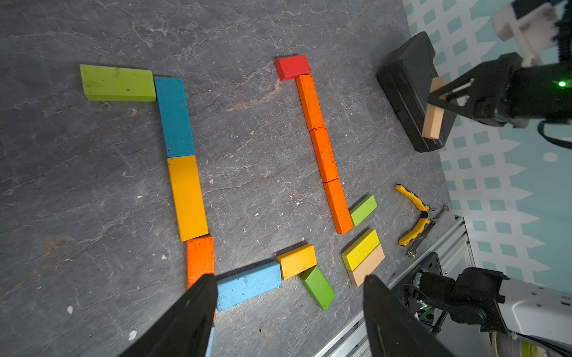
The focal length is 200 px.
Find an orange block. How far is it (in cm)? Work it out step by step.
Position in the image: (334, 191)
Edges: (331, 181), (345, 232)
Size in the image = √((345 - 331)² + (232 - 181)²) = 53 px
Actual size ≈ 8.7 cm
Distance = focal length · actual size / size in the image = 200 · 8.7 / 53 = 32.8 cm
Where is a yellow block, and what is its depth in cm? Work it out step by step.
Position in the image: (183, 171)
Edges: (181, 156), (194, 237)
Size in the image = √((194 - 181)² + (237 - 156)²) = 82 px
Actual size ≈ 8.9 cm
Distance = focal length · actual size / size in the image = 200 · 8.9 / 82 = 21.7 cm
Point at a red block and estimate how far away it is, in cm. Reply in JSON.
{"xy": [290, 66], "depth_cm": 33.4}
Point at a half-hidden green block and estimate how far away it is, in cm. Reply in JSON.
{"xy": [110, 83], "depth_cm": 20.7}
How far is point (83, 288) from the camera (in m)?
0.189
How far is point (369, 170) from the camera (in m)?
0.423
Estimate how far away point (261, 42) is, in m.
0.327
